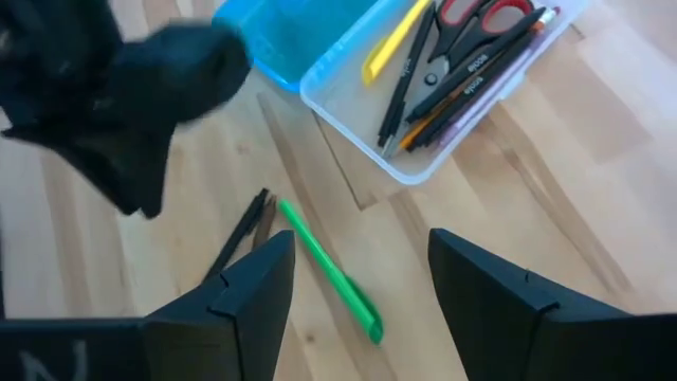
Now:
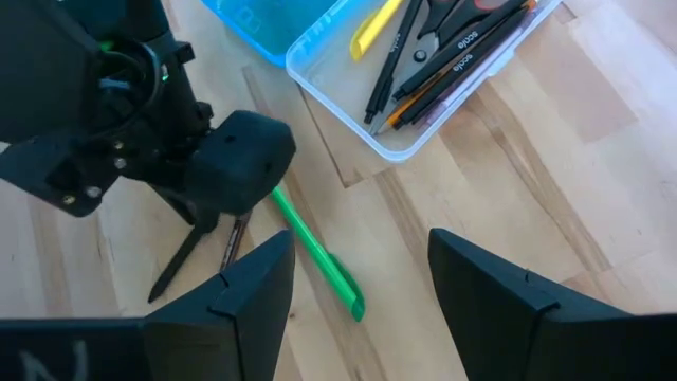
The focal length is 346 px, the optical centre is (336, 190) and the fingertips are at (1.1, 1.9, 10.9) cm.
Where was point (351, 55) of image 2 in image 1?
[363, 80]
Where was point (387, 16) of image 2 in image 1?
[398, 41]
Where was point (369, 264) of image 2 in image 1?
[385, 285]
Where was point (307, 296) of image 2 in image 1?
[325, 320]
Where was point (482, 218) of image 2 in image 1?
[498, 237]
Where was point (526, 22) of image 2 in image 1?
[535, 44]
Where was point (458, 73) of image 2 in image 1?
[469, 96]
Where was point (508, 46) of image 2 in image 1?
[518, 68]
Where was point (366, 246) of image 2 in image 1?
[382, 267]
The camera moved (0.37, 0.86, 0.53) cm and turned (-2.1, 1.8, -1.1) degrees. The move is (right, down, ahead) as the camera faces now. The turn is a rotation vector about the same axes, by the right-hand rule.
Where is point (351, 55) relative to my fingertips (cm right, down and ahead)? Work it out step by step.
Match in image 1: (363, 80)
Lens distortion: small
Corrected for the turn = (363, 80) rotated by (2.1, -1.8, 1.1) degrees = (355, 67)
Shift in y = 67 - 55 = 12 px
Pixels from centre = 67 - 190 = -123 px
Depth = (focal length * move down - pixels from centre * move ahead) / shift = (346 * 0.86 - (-123) * 0.53) / 12 = (297.56 - (-65.19)) / 12 = 362.75 / 12 = 30.2 cm
Right of the camera = (x - centre x) * depth / focal length = (351 - 336) * 30.2 / 346 = 1.3 cm
Down from the camera = (y - centre y) * depth / focal length = (55 - 190) * 30.2 / 346 = -11.8 cm
Offset = (right, down, depth) - fingertips = (1.3, -11.8, 30.2) - (1.1, 1.9, 10.9) = (0.2, -13.7, 19.3) cm
Would closing now pinch that exact spot? no
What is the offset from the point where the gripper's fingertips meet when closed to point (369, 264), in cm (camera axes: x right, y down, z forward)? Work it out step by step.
Match in image 1: (385, 285)
Lens distortion: small
Corrected for the turn = (385, 285) rotated by (2.1, -1.8, 1.1) degrees = (372, 272)
Shift in y = 272 - 264 = 8 px, too small to triangulate
Depth: about 26.4 cm
Right of the camera = (x - centre x) * depth / focal length = (369 - 336) * 26.4 / 346 = 2.5 cm
Down from the camera = (y - centre y) * depth / focal length = (264 - 190) * 26.4 / 346 = 5.6 cm
Offset = (right, down, depth) - fingertips = (2.5, 5.6, 26.4) - (1.1, 1.9, 10.9) = (1.4, 3.7, 15.5) cm
Would closing now pinch that exact spot? no
